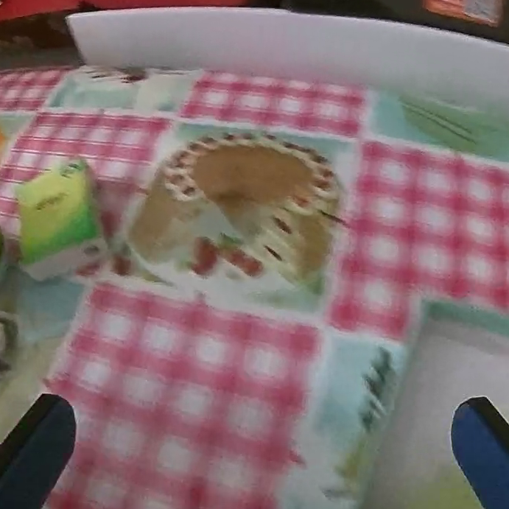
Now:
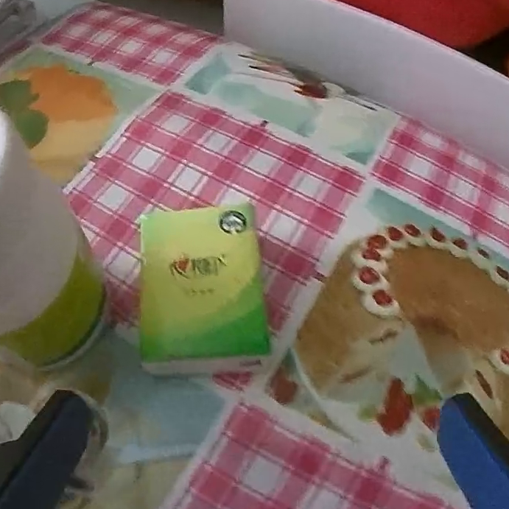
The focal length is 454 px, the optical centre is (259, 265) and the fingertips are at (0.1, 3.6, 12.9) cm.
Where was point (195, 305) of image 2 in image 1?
[49, 225]
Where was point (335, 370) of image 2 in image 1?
[156, 244]
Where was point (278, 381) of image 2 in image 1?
[118, 262]
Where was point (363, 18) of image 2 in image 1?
[163, 13]
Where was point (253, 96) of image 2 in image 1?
[93, 96]
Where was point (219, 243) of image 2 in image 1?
[62, 185]
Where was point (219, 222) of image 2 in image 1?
[61, 174]
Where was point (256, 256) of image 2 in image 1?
[86, 186]
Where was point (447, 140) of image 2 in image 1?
[239, 73]
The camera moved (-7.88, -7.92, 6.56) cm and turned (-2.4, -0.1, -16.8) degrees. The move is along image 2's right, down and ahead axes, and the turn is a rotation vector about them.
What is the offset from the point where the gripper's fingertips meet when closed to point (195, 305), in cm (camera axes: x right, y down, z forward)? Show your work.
Same point in image 1: (49, 225)
Lens distortion: too large to triangulate
Estimated depth ≈ 16.3 cm
Right of the camera = (x − centre x) × depth / focal length = (195 − 259) × 16.3 / 454 = -2.3 cm
Down from the camera = (y − centre y) × depth / focal length = (305 − 265) × 16.3 / 454 = 1.4 cm
Offset = (right, down, depth) − fingertips = (-2.3, 1.4, 16.3) − (0.1, 3.6, 12.9) = (-2.4, -2.2, 3.4) cm
Would closing now pinch that exact spot? no
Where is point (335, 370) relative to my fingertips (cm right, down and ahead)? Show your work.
Same point in image 1: (156, 244)
Lens distortion: small
Without the rotation = (156, 244) rotated by (2.4, 0.1, 16.8) degrees = (170, 196)
Parallax in y = 196 − 370 = -174 px
Pixels from centre = 196 − 265 = -69 px
Depth = (focal length × move down − pixels from centre × move ahead) / parallax = (454 × (-7.92) − (-69) × 6.56) / (-174) = (-3595.68 − (-452.64)) / (-174) = -3143.04 / (-174) = 18.1 cm
Right of the camera = (x − centre x) × depth / focal length = (335 − 259) × 18.1 / 454 = 3.0 cm
Down from the camera = (y − centre y) × depth / focal length = (370 − 265) × 18.1 / 454 = 4.2 cm
Offset = (right, down, depth) − fingertips = (3.0, 4.2, 18.1) − (0.1, 3.6, 12.9) = (2.9, 0.6, 5.2) cm
Would closing now pinch that exact spot? no
